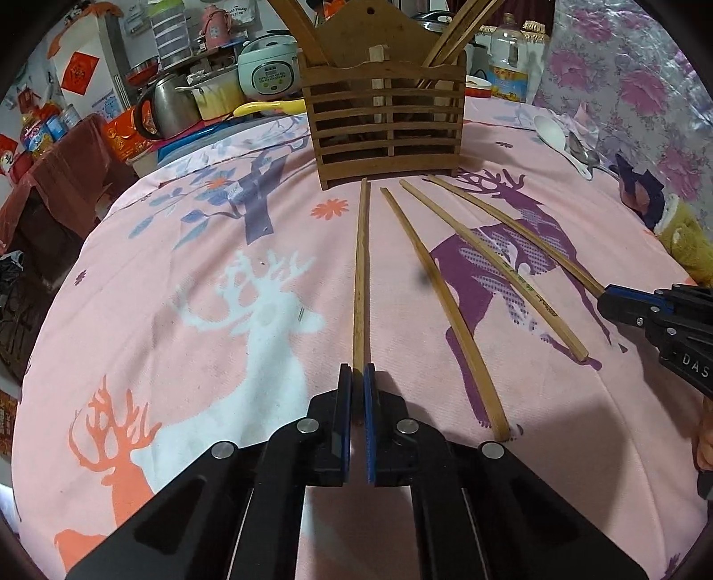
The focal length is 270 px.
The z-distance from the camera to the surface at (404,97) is 18.6 centimeters.
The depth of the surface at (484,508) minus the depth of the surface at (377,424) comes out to -3.2 centimeters.
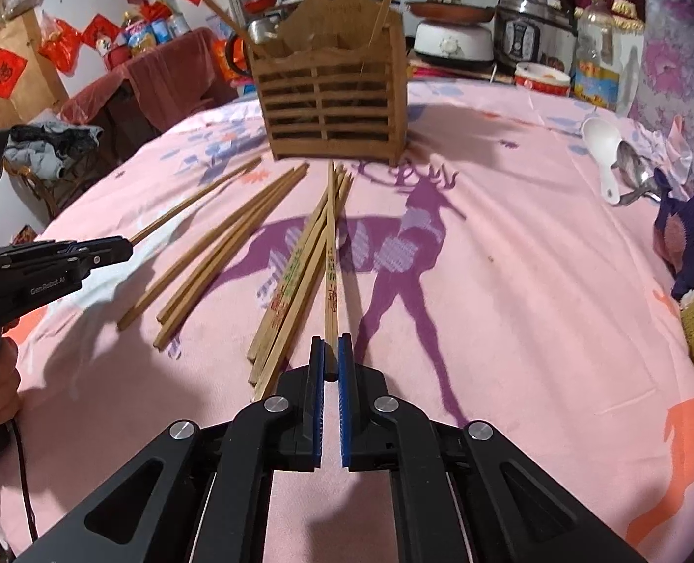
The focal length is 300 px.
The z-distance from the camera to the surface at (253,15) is 139.4 centimeters.
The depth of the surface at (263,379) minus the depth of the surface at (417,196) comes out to -9.2 centimeters.
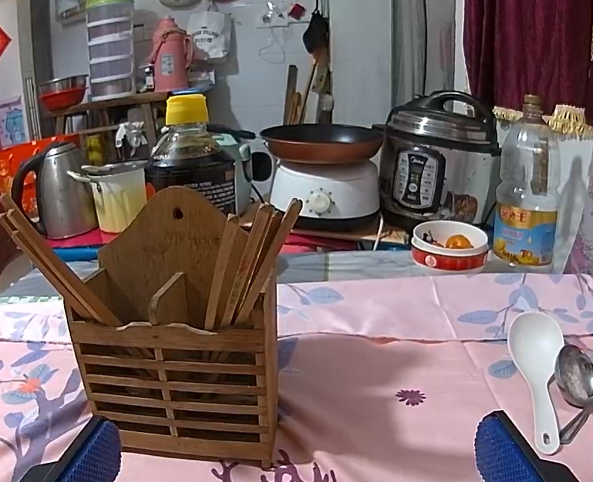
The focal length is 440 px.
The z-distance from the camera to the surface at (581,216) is 60.3 centimeters.
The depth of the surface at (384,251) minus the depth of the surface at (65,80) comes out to -102.2 centimeters.
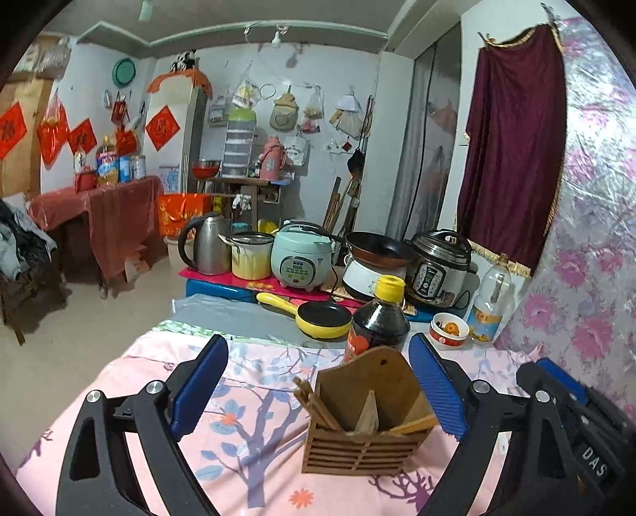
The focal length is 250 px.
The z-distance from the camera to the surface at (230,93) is 178.7 centimeters.
